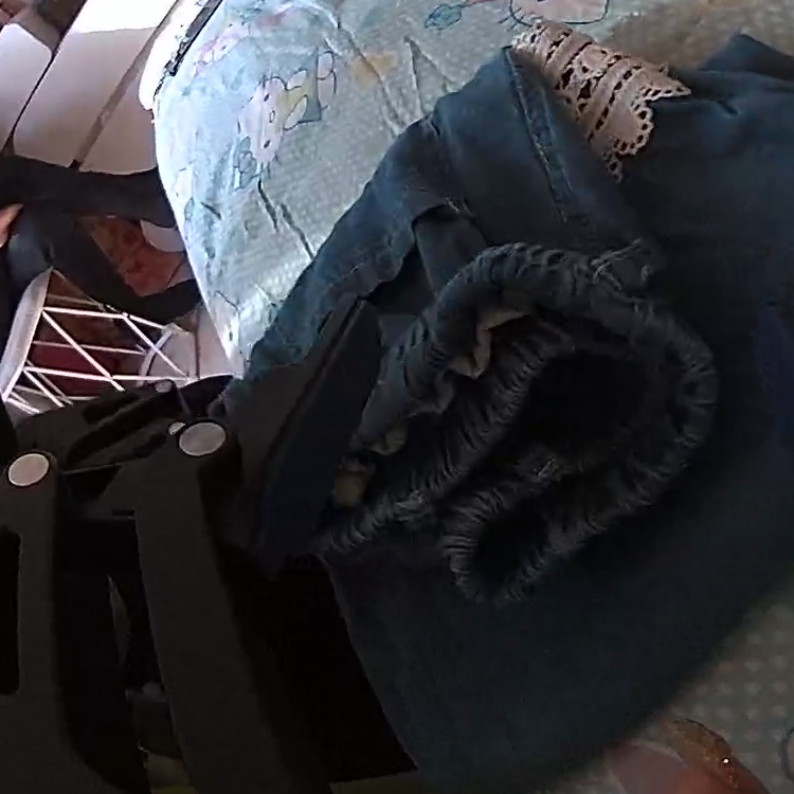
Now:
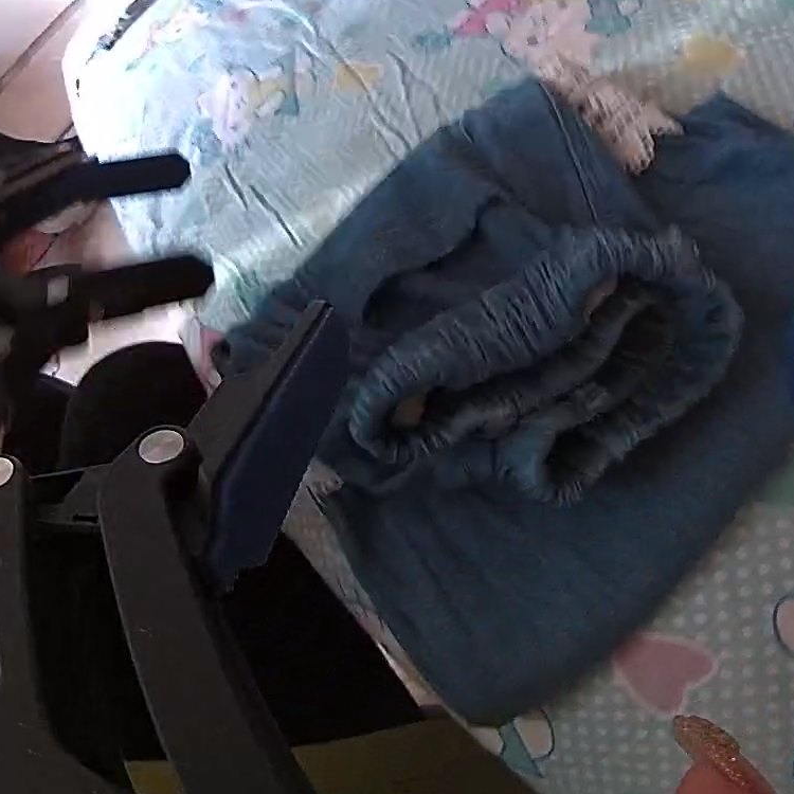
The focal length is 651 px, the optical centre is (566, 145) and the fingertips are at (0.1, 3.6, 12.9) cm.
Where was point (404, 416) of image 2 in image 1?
[342, 494]
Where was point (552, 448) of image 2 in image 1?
[483, 535]
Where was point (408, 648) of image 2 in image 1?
[399, 726]
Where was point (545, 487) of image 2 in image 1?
[479, 583]
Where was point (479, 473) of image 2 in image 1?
[429, 558]
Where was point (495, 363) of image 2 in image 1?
[417, 431]
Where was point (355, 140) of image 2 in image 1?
[368, 141]
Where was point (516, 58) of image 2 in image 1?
[524, 21]
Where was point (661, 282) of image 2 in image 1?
[578, 314]
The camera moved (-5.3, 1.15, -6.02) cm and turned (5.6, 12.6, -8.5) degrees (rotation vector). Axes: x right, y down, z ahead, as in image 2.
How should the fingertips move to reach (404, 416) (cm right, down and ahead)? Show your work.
Match in image 1: (342, 494)
Lens distortion: too large to triangulate
Depth ≈ 18.5 cm
Right of the camera ≈ -5.0 cm
Down from the camera ≈ 8.4 cm
From the fingertips = (right, down, depth) - fingertips = (-5.0, 8.4, 18.5) - (0.1, 3.6, 12.9) = (-5.1, 4.8, 5.6) cm
Would the fingertips close on that exact spot? no
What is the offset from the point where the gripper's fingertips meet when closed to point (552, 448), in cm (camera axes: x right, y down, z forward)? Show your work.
Match in image 1: (483, 535)
Lens distortion: significant, but it mostly cancels in the depth
Without the rotation = (483, 535) rotated by (-5.6, -12.6, 8.5) degrees = (248, 627)
Parallax in x = 248 - 552 = -304 px
Pixels from centre = 248 - 566 = -318 px
Depth = (focal length · move right - pixels from centre · move ahead) / parallax = (651 · (-5.3) - (-318) · (-6.02)) / (-304) = (-3450.3 - 1914.36) / (-304) = -5364.66 / (-304) = 17.6 cm
Right of the camera ≈ -0.4 cm
Down from the camera ≈ 8.9 cm
From the fingertips = (right, down, depth) - fingertips = (-0.4, 8.9, 17.6) - (0.1, 3.6, 12.9) = (-0.5, 5.3, 4.7) cm
Would the fingertips close on that exact spot? no
